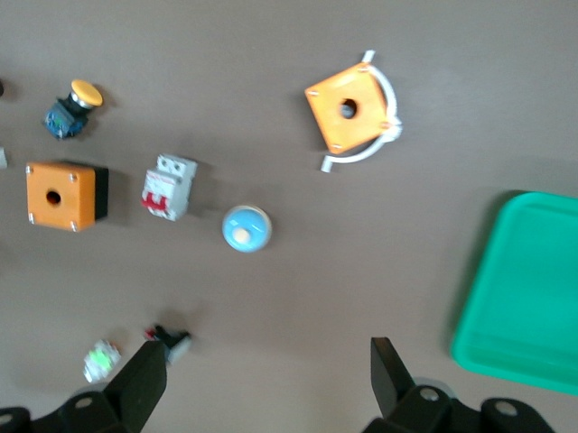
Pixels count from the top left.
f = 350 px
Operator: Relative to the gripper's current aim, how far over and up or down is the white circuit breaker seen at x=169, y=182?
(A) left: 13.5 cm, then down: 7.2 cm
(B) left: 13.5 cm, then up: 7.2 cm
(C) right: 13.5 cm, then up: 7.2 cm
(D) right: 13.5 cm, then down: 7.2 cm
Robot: B
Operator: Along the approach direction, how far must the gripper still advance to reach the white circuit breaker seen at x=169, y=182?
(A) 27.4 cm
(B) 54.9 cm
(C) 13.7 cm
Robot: A
